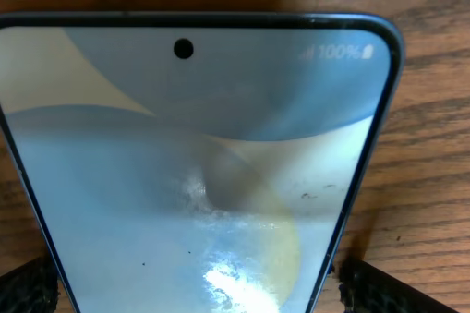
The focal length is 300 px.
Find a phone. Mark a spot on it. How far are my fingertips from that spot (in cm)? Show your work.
Where the fingertips would meet: pixel (199, 273), depth ≈ 9.5 cm
Phone: pixel (189, 121), depth ≈ 6.4 cm
Ahead = object depth − fingertip depth = 6.4 − 9.5 = -3.1 cm
Right of the fingertips ≈ -0.2 cm
Down from the fingertips ≈ -4.3 cm
Straight-line distance = √(ahead² + right² + down²) = √((-3.1)² + (-0.2)² + (-4.3)²) = 5.3 cm
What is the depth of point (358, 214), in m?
0.082
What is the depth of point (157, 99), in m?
0.061
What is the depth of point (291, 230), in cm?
8.1
